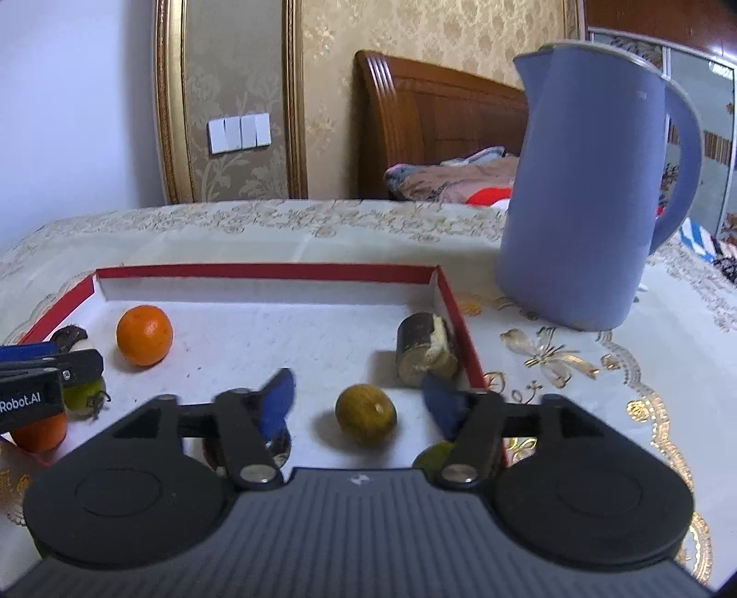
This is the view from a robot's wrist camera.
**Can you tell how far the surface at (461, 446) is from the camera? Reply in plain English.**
Around 6.7 cm.

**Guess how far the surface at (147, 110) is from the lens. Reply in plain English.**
Roughly 67.5 cm.

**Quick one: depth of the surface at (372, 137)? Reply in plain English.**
The surface at (372, 137) sits about 102.3 cm away.

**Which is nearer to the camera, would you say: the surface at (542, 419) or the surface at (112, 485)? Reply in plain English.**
The surface at (112, 485), by the look of it.

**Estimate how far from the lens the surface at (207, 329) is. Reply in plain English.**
That's 23.6 cm.

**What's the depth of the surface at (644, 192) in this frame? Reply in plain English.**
Looks like 18.8 cm.

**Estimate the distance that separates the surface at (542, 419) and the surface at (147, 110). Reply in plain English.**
Roughly 99.2 cm.

